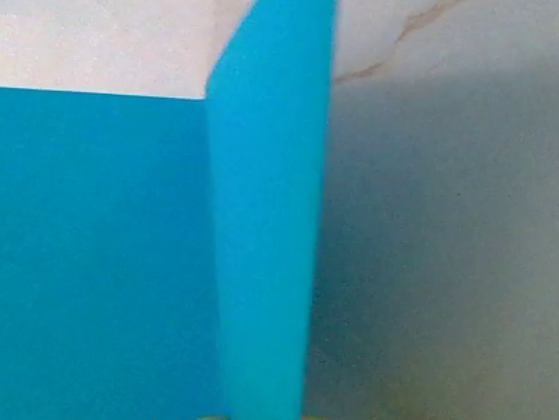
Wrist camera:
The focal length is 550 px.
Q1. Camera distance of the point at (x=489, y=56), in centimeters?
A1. 7.8cm

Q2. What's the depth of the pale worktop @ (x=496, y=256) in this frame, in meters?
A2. 0.081m

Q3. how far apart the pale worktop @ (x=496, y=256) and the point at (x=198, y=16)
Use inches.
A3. 3.0in

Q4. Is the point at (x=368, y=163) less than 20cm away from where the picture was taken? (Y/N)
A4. Y

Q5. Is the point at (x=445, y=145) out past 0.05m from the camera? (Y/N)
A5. Y

